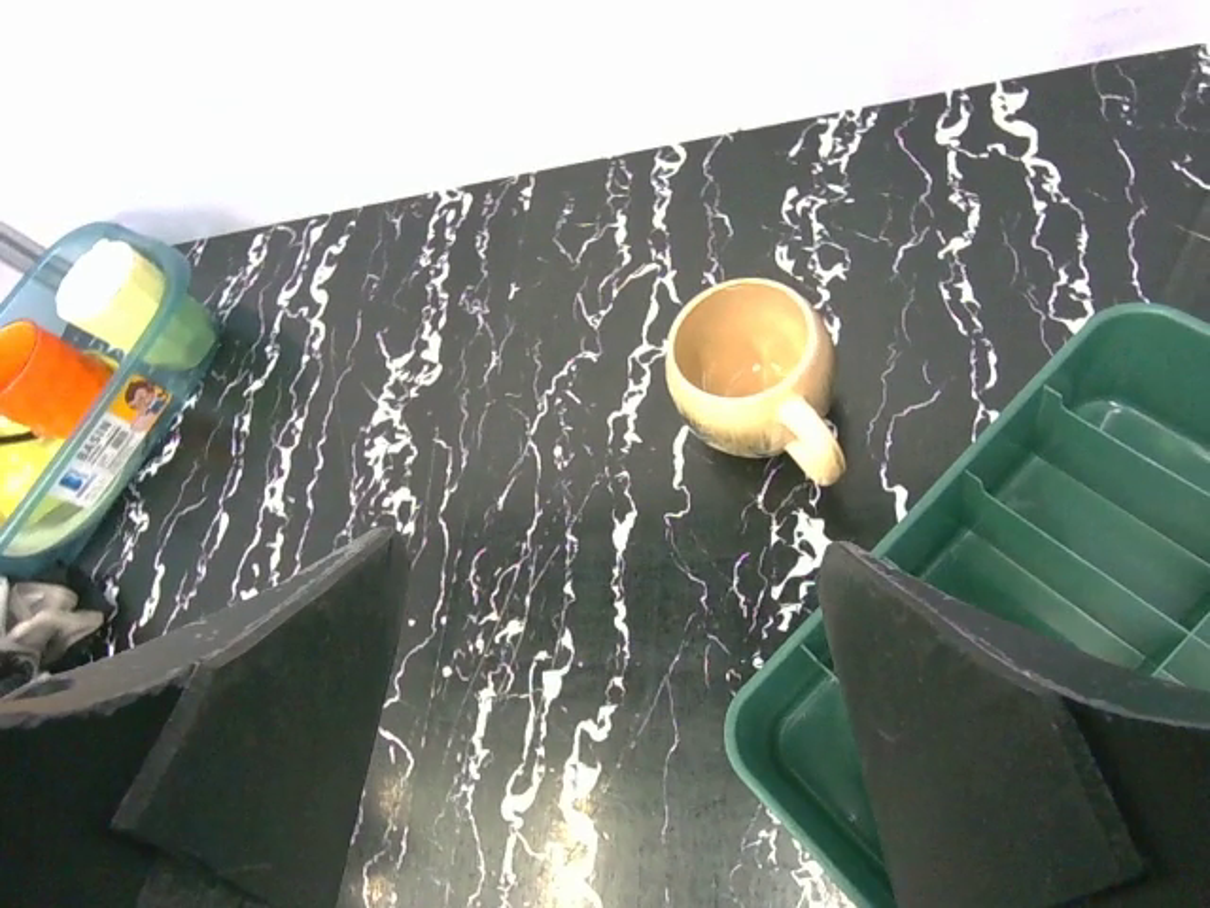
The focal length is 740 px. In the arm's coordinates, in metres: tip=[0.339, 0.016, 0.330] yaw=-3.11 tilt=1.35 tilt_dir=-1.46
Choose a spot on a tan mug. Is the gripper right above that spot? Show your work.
Tan mug: pixel (749, 364)
Spot straight below the gripper: (801, 731)
Error right in the image ≈ 0.001 m
Error up in the image ≈ 0.211 m
Image right, in the arm's axes = (cos(yaw), sin(yaw)) = (cos(-3.11), sin(-3.11)) = (-1.000, -0.032)
Image up, in the arm's axes = (-sin(yaw), cos(yaw)) = (0.032, -1.000)
Move = error right × image right + error up × image up = 0.001 × (-1.000, -0.032) + 0.211 × (0.032, -1.000) = (0.006, -0.211) m
Goal = tip + move = (0.339, 0.016) + (0.006, -0.211) = (0.345, -0.195) m
Length of the move = √(0.006² + (-0.211)²) = 0.211 m
Lined up (within 0.02 m)? 0.211 ≥ 0.02, so no
